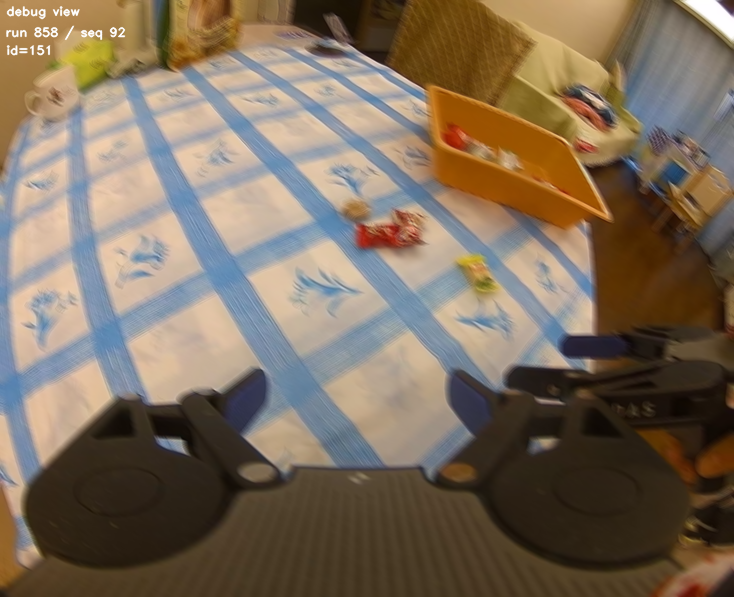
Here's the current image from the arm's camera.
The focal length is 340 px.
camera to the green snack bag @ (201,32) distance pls 0.481 m
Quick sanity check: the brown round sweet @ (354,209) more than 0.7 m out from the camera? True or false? false
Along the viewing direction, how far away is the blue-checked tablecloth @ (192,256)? 0.282 m
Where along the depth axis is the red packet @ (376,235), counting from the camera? 0.318 m
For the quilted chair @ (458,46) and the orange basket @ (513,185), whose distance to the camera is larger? the quilted chair
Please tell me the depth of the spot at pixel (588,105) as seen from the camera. 2.024 m
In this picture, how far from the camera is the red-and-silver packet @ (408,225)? 0.333 m
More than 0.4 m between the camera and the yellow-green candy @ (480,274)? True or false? false
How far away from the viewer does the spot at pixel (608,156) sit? 2.399 m
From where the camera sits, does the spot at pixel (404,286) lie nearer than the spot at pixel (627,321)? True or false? true
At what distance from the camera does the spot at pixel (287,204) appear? 0.339 m
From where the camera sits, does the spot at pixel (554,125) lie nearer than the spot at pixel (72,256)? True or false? false
